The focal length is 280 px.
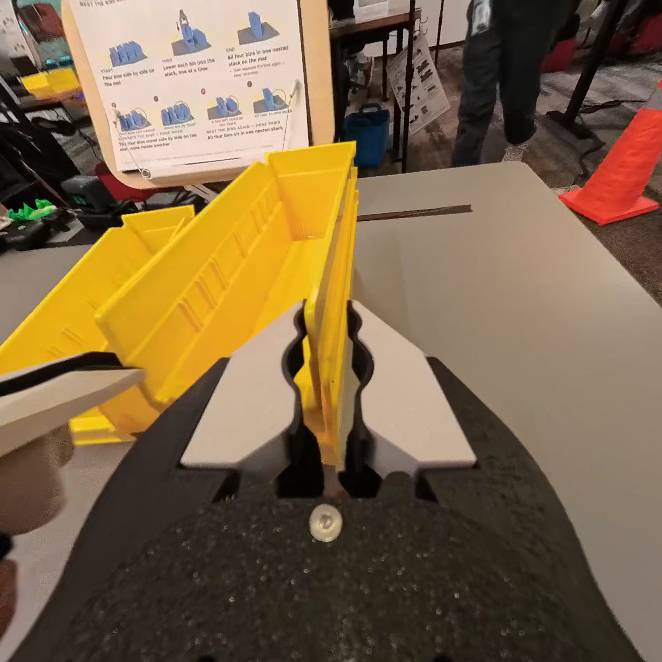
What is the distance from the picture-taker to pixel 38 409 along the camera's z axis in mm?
111

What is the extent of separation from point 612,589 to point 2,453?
324 millimetres

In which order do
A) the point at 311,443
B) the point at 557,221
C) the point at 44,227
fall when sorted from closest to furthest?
the point at 311,443 → the point at 557,221 → the point at 44,227

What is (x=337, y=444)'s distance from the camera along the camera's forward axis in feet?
0.538

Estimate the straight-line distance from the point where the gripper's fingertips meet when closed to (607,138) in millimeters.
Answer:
2902

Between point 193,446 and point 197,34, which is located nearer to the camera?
point 193,446

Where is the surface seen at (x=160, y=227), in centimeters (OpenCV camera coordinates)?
(-24.4, -14.8, 39.8)

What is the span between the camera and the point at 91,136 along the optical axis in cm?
351.4

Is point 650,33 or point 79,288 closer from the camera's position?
point 79,288

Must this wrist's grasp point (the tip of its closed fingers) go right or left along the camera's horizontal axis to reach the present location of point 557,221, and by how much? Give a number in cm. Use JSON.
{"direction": "right", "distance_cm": 33.4}

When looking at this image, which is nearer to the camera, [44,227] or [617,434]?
[617,434]

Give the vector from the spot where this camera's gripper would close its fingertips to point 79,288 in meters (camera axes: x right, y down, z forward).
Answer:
(-0.279, -0.032, 0.156)

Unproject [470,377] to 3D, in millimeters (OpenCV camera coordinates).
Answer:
(137, 46, 273)

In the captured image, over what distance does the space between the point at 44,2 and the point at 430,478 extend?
26.792 feet

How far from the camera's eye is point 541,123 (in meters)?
2.207

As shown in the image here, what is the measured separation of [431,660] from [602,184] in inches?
76.79

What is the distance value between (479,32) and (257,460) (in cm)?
191.0

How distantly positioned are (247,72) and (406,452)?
1.557 feet

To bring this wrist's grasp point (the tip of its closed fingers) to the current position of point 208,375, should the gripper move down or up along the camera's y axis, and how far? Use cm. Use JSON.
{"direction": "down", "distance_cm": 2.9}

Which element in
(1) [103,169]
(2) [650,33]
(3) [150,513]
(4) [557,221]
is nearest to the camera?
(3) [150,513]

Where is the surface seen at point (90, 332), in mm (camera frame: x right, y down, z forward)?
(-271, 2, 312)

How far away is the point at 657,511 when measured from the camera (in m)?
0.191

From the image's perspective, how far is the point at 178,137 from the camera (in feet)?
1.259

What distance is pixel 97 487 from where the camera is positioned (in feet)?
0.833

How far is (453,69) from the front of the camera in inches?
145.21

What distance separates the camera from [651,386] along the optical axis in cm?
24.3

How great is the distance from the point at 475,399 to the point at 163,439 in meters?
0.083
